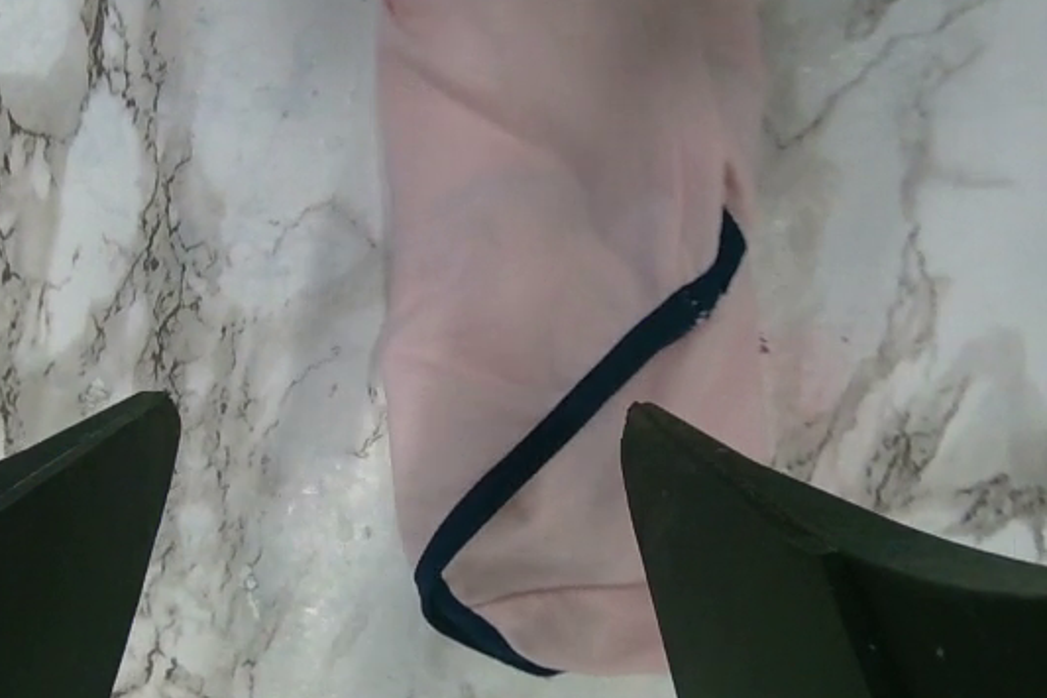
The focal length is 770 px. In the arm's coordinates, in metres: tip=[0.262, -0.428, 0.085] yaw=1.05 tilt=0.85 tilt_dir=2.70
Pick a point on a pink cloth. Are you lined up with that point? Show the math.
Pink cloth: at (572, 89)
Where the gripper would land if lowered straight down: (416, 394)
Offset right in the picture ≈ 0.038 m
Offset up in the picture ≈ 0.074 m
Picture right, in the arm's axes = (cos(yaw), sin(yaw)) = (cos(1.05), sin(1.05)) = (0.498, 0.867)
Picture up, in the arm's axes = (-sin(yaw), cos(yaw)) = (-0.867, 0.498)
Move = offset right × picture right + offset up × picture up = 0.038 × (0.498, 0.867) + 0.074 × (-0.867, 0.498) = (-0.045, 0.070) m
Goal = tip + move = (0.262, -0.428) + (-0.045, 0.070) = (0.217, -0.358) m
Length of the move = √((-0.045)² + 0.070²) = 0.083 m
Lined up (within 0.02 m)? 0.083 ≥ 0.02, so no
